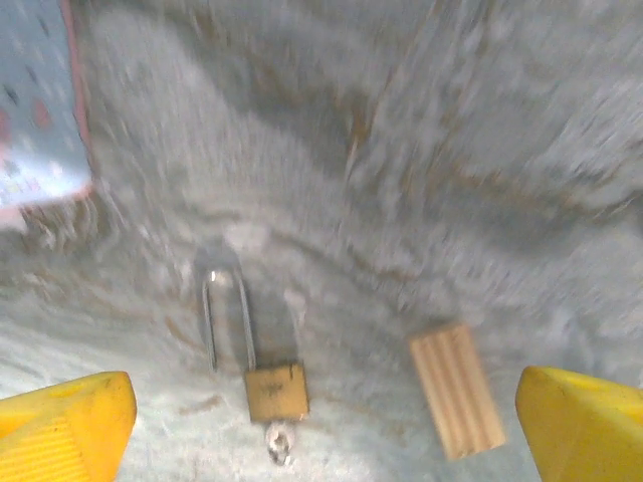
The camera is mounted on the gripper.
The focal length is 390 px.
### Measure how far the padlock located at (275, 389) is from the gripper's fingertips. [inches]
4.3 inches away.

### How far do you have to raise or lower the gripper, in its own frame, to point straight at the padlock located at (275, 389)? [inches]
It's 3.0 inches down.

